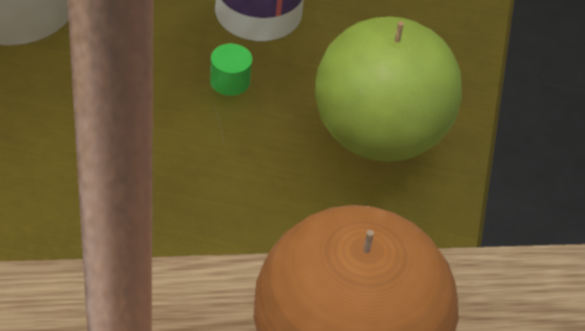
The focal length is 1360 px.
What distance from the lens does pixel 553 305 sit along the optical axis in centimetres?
56.3

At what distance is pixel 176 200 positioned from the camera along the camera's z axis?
58.3cm

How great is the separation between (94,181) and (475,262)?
0.34 meters

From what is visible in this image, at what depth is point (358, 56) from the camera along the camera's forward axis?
0.57 metres

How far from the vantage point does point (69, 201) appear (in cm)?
57.8

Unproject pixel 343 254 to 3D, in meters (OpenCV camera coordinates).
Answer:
(0.018, 0.032, 0.483)

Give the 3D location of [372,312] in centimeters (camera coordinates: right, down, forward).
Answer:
(2.8, 5.1, 47.4)

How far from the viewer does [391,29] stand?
1.898 ft

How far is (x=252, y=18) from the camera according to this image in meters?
0.64

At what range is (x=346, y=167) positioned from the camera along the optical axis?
60.3 cm

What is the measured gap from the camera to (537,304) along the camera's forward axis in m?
0.56

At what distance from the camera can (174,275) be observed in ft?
1.83

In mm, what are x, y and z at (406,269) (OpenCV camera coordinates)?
(40, 37, 483)
